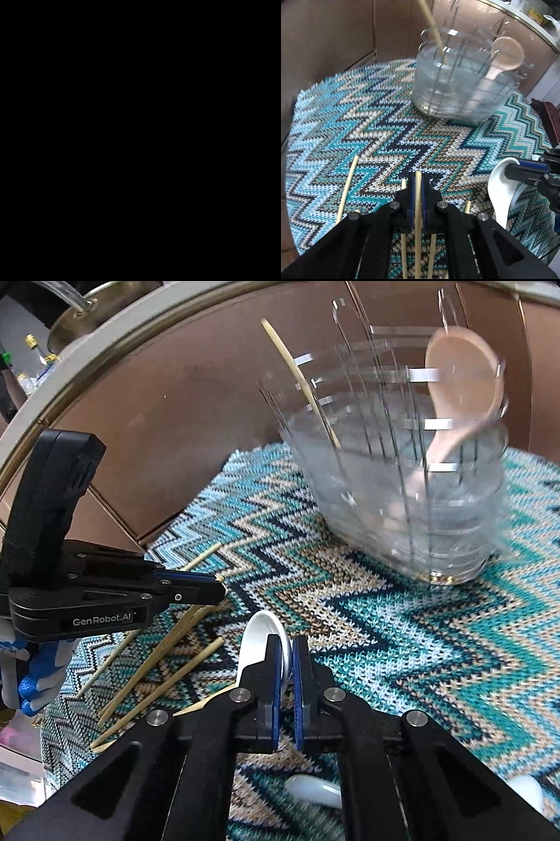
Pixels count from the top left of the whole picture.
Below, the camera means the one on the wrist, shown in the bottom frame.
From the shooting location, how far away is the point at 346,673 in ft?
0.467

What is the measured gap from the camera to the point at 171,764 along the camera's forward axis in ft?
0.169

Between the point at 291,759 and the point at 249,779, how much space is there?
3.1 cm

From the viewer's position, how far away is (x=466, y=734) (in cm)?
8.9

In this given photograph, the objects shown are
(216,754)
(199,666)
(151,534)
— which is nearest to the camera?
(216,754)

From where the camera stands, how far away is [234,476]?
377 millimetres

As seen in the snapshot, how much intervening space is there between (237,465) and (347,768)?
416mm

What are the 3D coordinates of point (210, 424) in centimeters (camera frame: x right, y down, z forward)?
(-11.4, -22.7, 38.7)

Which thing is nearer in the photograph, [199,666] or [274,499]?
[199,666]

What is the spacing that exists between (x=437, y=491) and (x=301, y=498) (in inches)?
7.08

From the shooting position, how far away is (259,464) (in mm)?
367

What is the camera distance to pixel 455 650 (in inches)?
4.76

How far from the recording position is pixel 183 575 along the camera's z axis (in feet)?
0.587

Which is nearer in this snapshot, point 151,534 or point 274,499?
point 274,499

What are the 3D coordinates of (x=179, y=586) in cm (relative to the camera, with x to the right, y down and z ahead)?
(-6.6, 1.6, 16.4)

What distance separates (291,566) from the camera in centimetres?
21.5

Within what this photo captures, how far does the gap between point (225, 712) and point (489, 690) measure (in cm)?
13.5
